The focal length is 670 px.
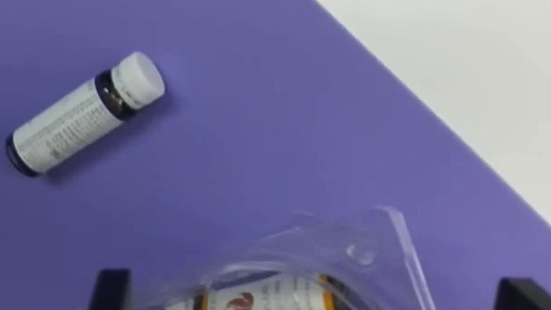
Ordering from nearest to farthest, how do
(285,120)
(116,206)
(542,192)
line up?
(542,192), (285,120), (116,206)

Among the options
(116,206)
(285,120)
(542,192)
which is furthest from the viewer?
(116,206)

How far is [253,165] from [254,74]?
0.129 feet

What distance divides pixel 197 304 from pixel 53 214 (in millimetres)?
93

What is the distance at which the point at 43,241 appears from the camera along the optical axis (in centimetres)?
32.7

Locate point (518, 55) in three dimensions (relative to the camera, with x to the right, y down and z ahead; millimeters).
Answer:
(91, -37, 274)

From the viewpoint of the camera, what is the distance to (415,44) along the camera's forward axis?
0.926ft

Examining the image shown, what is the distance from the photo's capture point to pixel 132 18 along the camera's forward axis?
309 millimetres

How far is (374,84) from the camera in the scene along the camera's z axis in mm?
287

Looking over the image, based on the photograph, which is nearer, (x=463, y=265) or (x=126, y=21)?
(x=463, y=265)

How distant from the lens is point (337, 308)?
0.893 feet

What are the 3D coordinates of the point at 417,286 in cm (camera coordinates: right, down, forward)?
(5.9, 5.5, 28.6)

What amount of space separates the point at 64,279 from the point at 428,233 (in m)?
0.176

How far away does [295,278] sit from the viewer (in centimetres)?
27.9

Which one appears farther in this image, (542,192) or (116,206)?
(116,206)

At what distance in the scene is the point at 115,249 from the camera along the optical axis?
318 mm

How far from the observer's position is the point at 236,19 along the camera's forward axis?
0.298 metres

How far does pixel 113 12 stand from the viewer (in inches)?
12.24

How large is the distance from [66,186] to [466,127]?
7.24 inches

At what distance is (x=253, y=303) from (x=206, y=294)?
0.025 m

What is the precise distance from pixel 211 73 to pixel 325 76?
0.051m

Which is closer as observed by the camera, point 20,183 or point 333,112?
point 333,112

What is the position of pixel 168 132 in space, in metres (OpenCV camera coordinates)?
(-0.050, -0.010, 0.308)
